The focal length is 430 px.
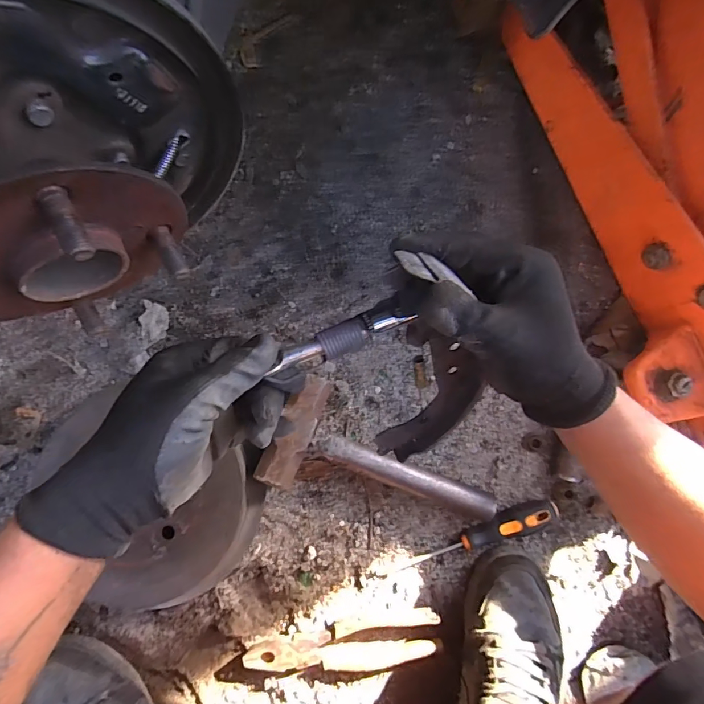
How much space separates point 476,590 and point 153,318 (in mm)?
477

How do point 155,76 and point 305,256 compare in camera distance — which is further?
point 305,256

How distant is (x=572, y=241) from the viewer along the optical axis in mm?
538

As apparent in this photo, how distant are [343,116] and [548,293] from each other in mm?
414

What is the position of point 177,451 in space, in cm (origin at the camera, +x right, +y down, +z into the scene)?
(-9.0, 5.1, 22.2)

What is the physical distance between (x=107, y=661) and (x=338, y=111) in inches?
27.27

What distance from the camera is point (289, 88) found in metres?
0.553

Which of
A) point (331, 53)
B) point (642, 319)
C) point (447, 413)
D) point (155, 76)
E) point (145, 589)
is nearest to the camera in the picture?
point (155, 76)

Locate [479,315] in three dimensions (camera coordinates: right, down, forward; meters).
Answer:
(0.070, -0.020, 0.236)

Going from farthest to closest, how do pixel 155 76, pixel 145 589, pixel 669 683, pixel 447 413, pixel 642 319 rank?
pixel 642 319, pixel 145 589, pixel 447 413, pixel 155 76, pixel 669 683

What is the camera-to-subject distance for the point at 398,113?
0.553 metres

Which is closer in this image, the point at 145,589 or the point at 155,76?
the point at 155,76

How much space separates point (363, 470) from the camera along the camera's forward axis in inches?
18.72

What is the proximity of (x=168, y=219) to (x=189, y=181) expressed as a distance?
0.070m

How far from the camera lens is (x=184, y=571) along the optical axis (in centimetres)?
44.3

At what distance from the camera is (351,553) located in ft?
1.626

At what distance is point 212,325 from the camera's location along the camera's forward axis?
0.516 metres

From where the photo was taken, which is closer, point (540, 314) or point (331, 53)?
point (540, 314)

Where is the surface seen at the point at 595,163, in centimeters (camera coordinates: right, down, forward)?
(27.1, -20.9, 48.0)

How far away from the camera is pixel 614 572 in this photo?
499 millimetres

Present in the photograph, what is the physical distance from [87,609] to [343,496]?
1.025 feet

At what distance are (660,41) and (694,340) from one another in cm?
28.6

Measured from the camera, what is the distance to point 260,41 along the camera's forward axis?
556mm
